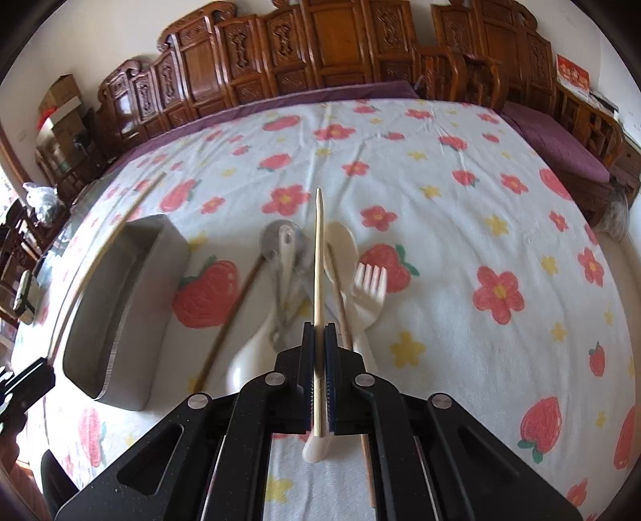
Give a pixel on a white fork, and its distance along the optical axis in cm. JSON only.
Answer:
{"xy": [369, 289], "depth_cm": 18.4}

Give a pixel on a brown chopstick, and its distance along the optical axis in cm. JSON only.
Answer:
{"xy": [228, 321], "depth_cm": 20.1}

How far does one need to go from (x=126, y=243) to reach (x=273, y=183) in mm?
218

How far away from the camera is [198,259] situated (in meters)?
0.251

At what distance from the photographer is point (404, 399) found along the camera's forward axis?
0.222 ft

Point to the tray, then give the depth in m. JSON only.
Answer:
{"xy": [132, 313], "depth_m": 0.166}

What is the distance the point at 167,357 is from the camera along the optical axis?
0.623ft

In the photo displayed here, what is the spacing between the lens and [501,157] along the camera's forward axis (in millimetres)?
273

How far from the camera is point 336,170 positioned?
29.5 centimetres

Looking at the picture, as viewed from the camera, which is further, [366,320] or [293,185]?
[293,185]

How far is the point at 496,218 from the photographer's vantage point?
0.213m

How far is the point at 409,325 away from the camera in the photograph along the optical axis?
0.173 m

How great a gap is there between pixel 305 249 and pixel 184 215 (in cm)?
20.4

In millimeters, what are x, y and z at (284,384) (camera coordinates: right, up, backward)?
(-12, -38, -75)

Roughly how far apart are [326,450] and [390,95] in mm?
1000

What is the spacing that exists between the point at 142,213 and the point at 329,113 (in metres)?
0.400

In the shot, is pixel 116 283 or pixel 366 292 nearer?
pixel 366 292

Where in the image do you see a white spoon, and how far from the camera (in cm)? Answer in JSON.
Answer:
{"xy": [257, 361], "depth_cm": 15.1}

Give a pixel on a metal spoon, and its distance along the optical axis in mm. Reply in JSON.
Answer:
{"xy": [281, 237], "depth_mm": 228}

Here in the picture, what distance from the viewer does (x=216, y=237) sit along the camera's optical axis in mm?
266

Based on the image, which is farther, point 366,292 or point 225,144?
point 225,144

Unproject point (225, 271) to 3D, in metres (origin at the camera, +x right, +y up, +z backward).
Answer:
(-0.093, -0.001, -0.233)
